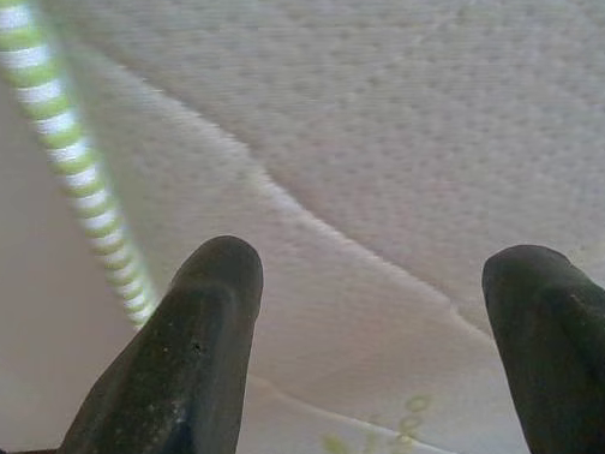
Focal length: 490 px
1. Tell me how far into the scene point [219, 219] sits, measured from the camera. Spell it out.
Fourteen centimetres
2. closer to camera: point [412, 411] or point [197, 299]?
Point [197, 299]
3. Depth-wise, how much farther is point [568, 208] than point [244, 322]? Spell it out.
Six centimetres
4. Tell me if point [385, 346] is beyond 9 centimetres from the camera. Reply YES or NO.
YES
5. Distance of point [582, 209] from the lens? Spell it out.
Fourteen centimetres
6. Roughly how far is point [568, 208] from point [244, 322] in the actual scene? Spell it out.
Eleven centimetres
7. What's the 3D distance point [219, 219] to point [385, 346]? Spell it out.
Ten centimetres
